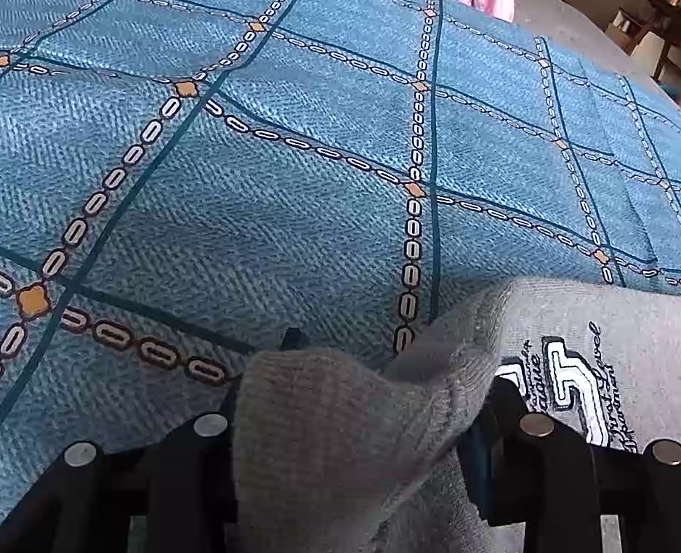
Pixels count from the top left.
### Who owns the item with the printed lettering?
Can't tell from the photo.

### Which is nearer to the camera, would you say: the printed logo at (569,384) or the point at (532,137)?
The printed logo at (569,384).

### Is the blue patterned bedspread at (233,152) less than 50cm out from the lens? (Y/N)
Y.

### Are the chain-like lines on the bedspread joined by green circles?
No, by orange diamond-like shapes.

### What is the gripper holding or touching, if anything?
The gripper is holding a bunched-up piece of grey fabric.

